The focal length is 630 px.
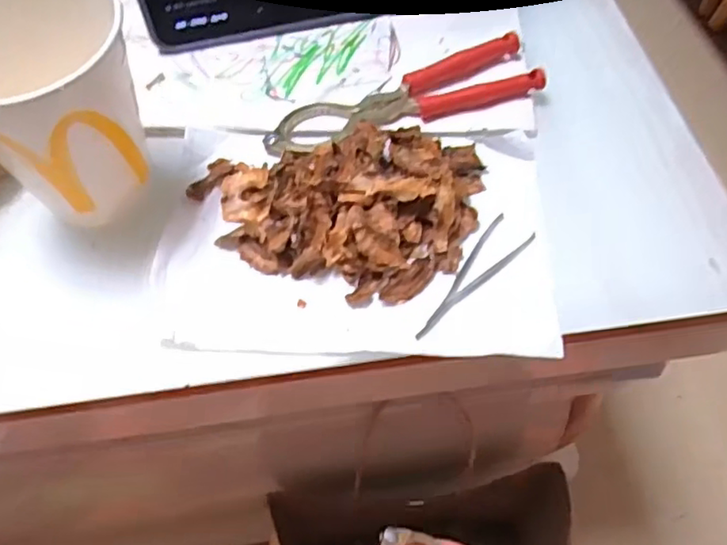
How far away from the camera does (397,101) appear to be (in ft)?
1.172

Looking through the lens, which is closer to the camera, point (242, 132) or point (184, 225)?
point (184, 225)

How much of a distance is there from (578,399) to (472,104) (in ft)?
0.774

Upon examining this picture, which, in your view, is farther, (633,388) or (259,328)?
(633,388)

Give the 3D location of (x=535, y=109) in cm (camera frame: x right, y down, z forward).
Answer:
(9.9, -9.4, 36.2)

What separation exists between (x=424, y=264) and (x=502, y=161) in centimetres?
8.1

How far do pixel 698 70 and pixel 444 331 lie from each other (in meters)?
1.015

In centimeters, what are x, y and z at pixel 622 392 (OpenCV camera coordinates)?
(31.7, 14.7, 76.7)

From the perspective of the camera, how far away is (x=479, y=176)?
330mm

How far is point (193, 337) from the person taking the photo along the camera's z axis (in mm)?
285

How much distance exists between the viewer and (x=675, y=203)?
0.322 m

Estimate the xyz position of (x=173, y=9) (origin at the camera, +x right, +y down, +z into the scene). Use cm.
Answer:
(-11.4, -15.7, 37.6)

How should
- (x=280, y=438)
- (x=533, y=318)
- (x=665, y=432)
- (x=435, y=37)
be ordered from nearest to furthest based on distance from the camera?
(x=533, y=318)
(x=435, y=37)
(x=280, y=438)
(x=665, y=432)

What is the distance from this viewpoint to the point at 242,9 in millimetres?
387

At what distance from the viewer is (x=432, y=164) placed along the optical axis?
31.1 cm

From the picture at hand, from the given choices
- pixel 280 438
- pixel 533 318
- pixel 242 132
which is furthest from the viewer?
pixel 280 438

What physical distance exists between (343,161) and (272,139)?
0.187 ft

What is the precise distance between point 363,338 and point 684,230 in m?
0.169

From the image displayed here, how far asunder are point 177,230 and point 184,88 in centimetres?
10.7

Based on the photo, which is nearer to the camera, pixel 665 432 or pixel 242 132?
pixel 242 132

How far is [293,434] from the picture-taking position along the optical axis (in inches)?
18.26

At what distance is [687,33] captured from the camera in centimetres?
110.3

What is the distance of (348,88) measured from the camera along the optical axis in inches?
14.54
